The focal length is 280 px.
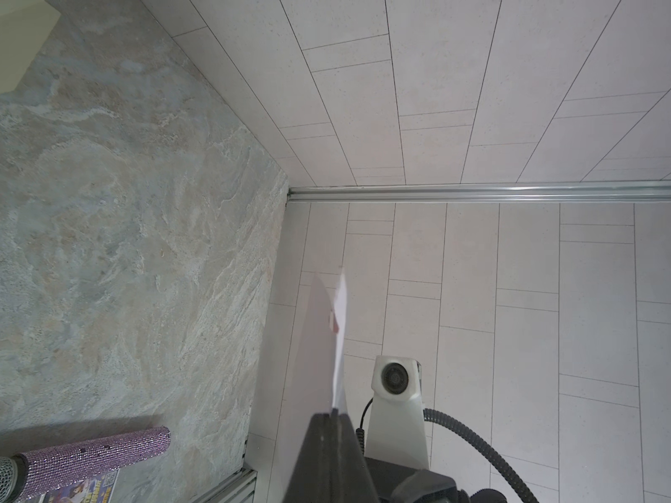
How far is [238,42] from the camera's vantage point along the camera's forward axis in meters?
0.431

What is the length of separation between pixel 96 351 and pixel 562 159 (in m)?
0.812

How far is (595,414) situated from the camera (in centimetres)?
53.3

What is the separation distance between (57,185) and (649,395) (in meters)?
0.966

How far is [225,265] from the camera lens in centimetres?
55.9

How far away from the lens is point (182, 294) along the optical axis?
46.4cm

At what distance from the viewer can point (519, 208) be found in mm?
655

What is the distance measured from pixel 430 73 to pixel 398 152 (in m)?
0.189

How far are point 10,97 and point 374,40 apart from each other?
0.402m

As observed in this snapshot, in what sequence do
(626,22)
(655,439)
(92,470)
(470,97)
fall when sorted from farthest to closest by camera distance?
(655,439) → (470,97) → (626,22) → (92,470)

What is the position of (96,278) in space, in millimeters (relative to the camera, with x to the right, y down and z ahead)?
(-296, 32, 342)

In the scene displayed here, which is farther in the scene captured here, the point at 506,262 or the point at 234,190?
the point at 506,262

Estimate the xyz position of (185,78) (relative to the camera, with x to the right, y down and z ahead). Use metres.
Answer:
(-0.238, -0.256, 0.454)

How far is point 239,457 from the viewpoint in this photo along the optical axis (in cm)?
63.1

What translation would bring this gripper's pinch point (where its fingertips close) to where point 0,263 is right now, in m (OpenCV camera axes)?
(-0.320, -0.044, 0.171)

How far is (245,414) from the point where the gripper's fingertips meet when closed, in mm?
667

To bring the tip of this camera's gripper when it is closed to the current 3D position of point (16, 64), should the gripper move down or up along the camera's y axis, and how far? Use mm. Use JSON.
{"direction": "up", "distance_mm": 222}

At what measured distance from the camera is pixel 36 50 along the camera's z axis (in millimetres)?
284

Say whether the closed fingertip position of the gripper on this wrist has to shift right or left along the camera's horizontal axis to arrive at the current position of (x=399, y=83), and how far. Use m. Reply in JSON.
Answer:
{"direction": "right", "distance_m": 0.100}

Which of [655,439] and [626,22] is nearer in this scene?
[626,22]

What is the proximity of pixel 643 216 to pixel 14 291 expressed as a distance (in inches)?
39.40

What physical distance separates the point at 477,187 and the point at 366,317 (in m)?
0.393

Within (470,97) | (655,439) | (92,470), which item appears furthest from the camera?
(655,439)

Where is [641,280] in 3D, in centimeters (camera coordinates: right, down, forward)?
(60.5, 5.4, 56.0)

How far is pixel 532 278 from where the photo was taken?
61.5 cm

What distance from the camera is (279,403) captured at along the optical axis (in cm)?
72.1
